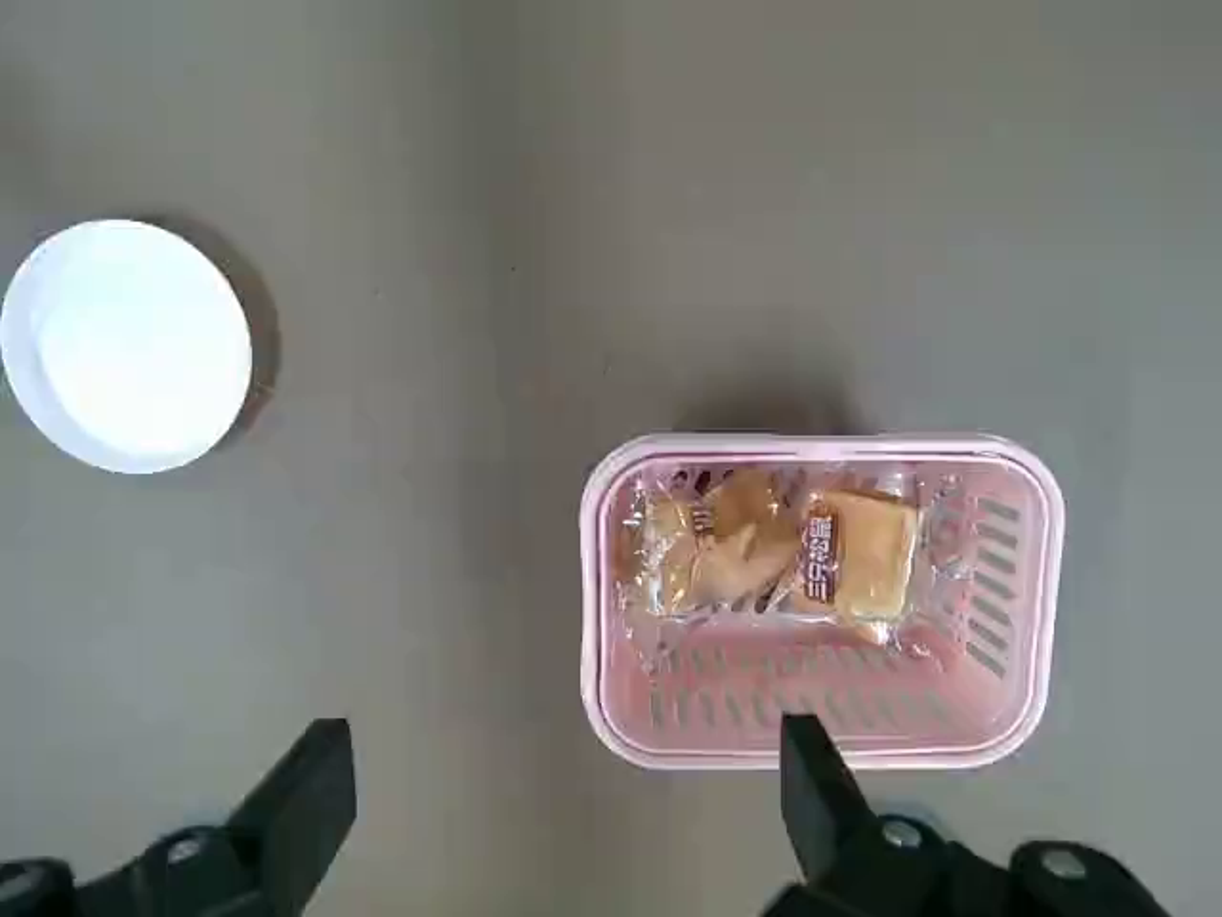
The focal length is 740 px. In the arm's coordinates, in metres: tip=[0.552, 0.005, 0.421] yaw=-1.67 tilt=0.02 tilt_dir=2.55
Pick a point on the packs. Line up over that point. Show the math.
Packs: at (774, 556)
Going straight down, the gripper lands at: (604, 496)
Offset right in the image ~ 0.116 m
Offset up in the image ~ -0.062 m
Image right, in the arm's axes = (cos(yaw), sin(yaw)) = (cos(-1.67), sin(-1.67)) = (-0.099, -0.995)
Image up, in the arm's axes = (-sin(yaw), cos(yaw)) = (0.995, -0.099)
Move = offset right * image right + offset up * image up = 0.116 * (-0.099, -0.995) + (-0.062) * (0.995, -0.099) = (-0.073, -0.109) m
Goal = tip + move = (0.552, 0.005) + (-0.073, -0.109) = (0.479, -0.104) m
Distance to move = sqrt((-0.073)**2 + (-0.109)**2) = 0.131 m
Lined up before moving (within 0.02 m)? 0.131 >= 0.02, so no
